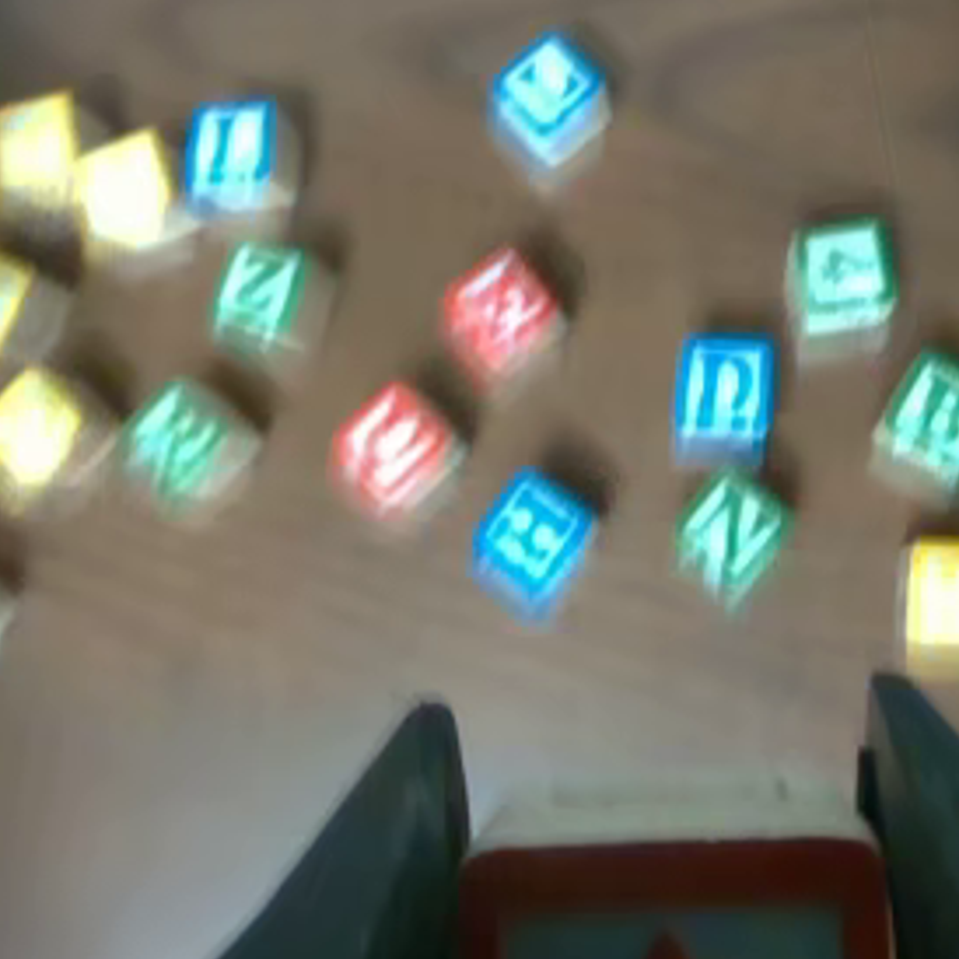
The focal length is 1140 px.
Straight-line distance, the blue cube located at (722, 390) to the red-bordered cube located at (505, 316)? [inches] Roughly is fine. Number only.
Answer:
3
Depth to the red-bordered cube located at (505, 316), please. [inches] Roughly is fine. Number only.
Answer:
15
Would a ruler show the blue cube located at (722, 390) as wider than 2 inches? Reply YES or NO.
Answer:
NO
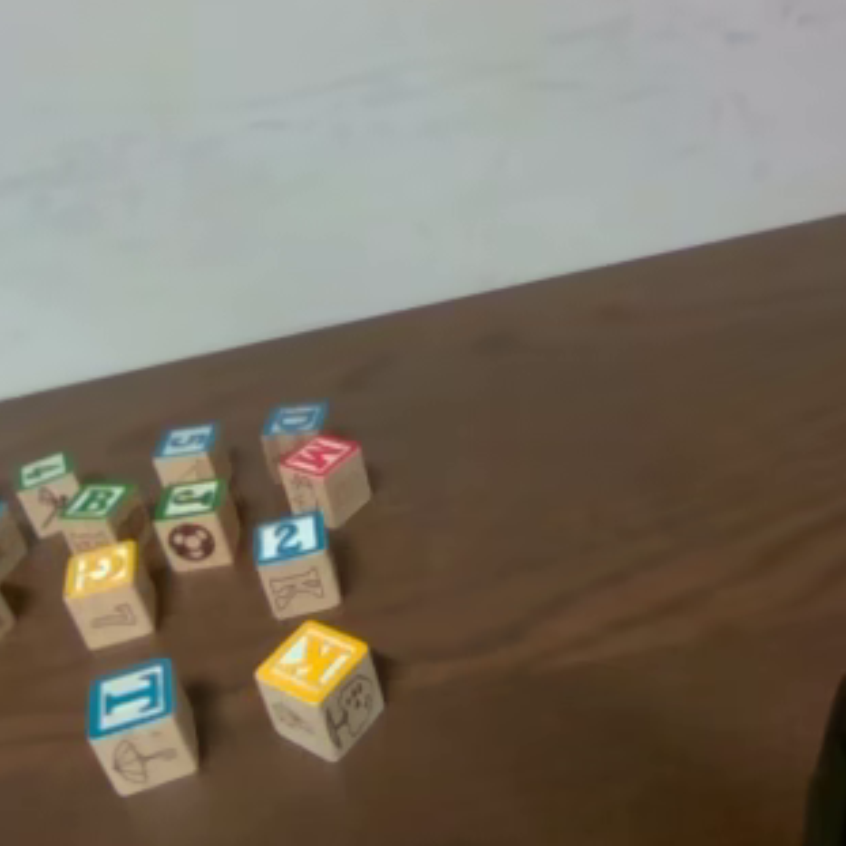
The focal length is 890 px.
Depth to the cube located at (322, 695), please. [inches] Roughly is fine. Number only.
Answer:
11
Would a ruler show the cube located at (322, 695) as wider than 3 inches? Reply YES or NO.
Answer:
NO
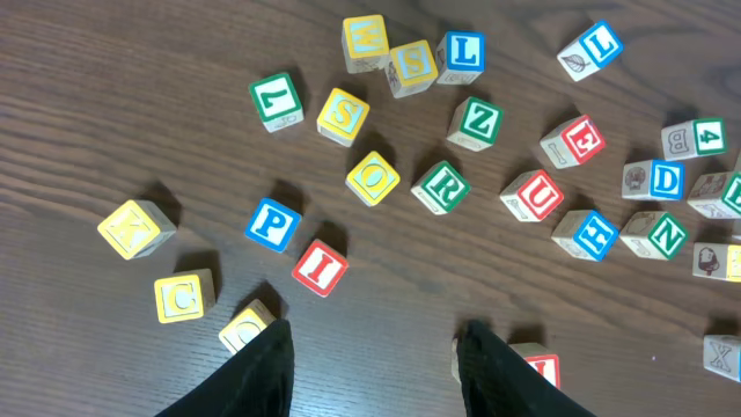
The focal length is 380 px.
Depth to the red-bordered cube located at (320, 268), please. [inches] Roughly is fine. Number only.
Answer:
11
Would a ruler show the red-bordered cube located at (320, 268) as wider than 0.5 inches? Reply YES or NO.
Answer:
YES
